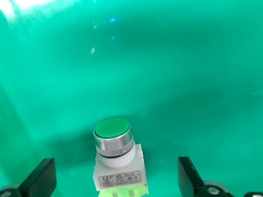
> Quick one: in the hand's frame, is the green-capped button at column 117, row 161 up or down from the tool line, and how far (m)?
up by 0.018
